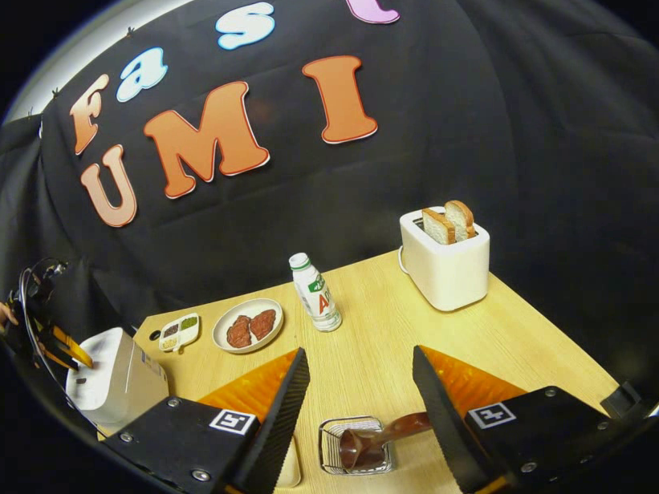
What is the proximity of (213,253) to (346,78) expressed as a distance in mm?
738

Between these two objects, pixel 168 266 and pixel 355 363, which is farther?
pixel 168 266

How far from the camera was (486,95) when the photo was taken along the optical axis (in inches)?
24.06

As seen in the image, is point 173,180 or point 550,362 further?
point 173,180

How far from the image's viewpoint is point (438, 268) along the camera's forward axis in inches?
16.04

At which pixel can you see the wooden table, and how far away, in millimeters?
(392, 345), 431 millimeters

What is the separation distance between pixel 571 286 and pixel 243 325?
1049mm

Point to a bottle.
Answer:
[317,294]

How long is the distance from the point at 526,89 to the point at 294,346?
3.543 feet

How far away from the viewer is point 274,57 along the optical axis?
539 mm

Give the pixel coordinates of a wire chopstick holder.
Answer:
(355, 445)

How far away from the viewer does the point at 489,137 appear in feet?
2.231

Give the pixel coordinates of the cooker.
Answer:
[115,377]

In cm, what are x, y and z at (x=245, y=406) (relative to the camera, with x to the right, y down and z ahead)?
(-3.5, 7.3, 8.0)

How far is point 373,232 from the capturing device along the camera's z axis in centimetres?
80.7

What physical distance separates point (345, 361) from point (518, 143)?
36.19 inches

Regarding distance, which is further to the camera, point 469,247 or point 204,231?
point 204,231

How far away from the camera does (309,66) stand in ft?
1.844

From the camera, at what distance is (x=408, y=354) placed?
1.306ft

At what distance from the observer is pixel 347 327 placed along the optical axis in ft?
1.697

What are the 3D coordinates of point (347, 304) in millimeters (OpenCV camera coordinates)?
(40, 155, 597)
